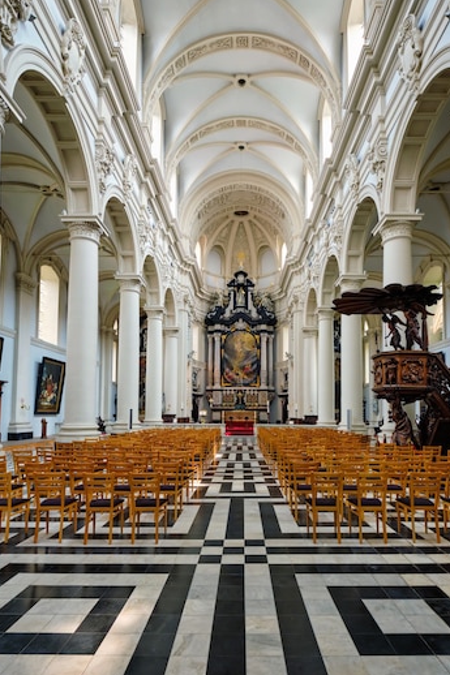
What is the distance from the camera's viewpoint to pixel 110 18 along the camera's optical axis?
1461 centimetres

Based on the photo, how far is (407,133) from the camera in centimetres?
1272

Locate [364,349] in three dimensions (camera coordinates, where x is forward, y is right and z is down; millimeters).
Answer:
(37734, 10030, 886)

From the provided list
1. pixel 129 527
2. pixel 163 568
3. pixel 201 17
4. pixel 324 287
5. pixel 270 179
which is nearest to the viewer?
pixel 163 568

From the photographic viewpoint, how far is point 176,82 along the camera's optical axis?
2326cm

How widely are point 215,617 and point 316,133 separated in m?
25.9

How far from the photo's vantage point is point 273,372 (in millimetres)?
43583

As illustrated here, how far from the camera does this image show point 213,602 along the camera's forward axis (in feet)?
14.0

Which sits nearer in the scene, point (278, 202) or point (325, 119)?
point (325, 119)

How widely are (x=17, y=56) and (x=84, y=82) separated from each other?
14.7 ft

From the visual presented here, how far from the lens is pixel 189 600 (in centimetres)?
432

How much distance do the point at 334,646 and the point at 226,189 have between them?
1437 inches

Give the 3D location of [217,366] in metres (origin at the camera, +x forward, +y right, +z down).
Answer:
(42.49, -0.63, 2.37)

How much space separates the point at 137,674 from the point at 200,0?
70.5 ft

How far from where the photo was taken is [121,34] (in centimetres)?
1828

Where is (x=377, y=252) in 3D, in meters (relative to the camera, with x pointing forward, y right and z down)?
(24.14, 7.01, -3.93)

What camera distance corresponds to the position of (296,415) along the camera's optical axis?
33.4 m

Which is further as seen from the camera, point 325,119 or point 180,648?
point 325,119

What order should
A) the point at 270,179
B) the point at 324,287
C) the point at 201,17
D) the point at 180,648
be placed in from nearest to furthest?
the point at 180,648
the point at 201,17
the point at 324,287
the point at 270,179

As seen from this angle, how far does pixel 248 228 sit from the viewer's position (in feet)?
149

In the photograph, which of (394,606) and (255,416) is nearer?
(394,606)

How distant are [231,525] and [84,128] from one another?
10.6 meters

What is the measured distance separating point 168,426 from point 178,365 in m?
8.65
